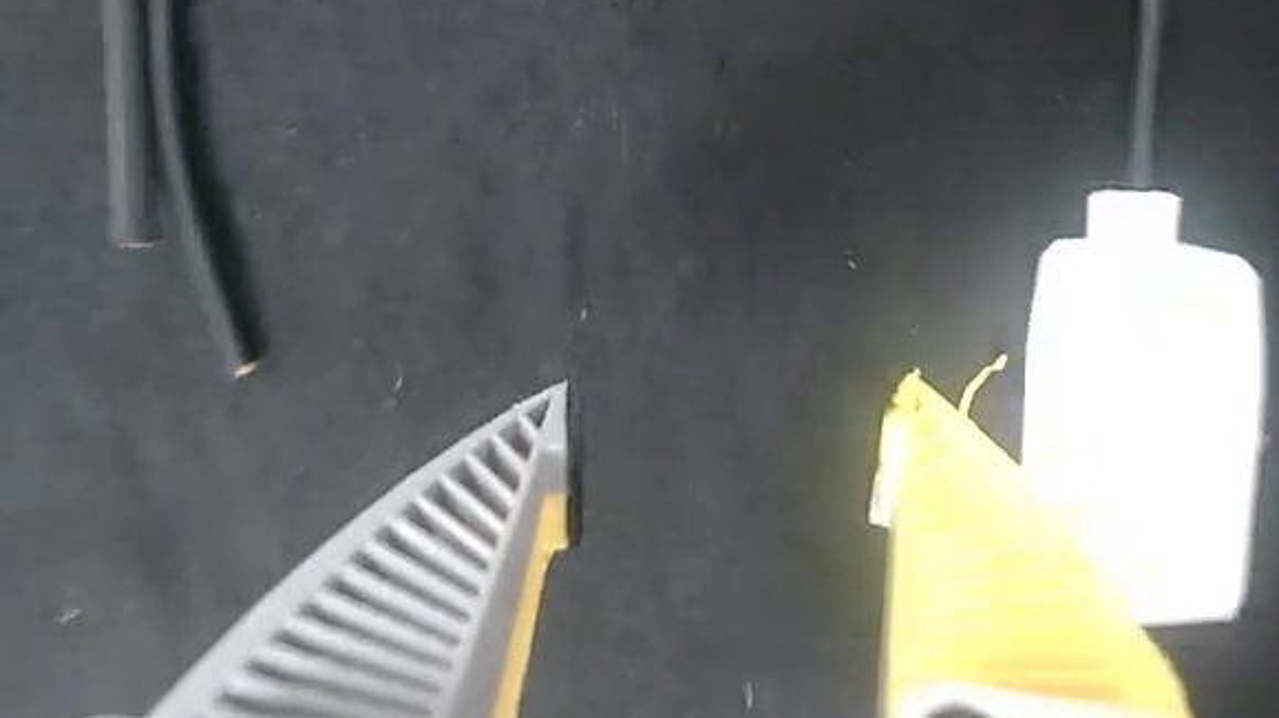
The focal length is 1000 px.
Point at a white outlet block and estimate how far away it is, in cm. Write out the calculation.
Location: (1147, 423)
Edge pixels: (1023, 401), (1261, 413)
Span in the image = sqrt((1261 - 1023)^2 + (413 - 401)^2) = 238 px
Real span: about 3.5 cm
Depth = focal length * real span / span in the image = 1000 * 3.5 / 238 = 14.7 cm
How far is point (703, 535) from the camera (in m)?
0.163
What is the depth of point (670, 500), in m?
0.162
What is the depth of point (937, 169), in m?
0.146
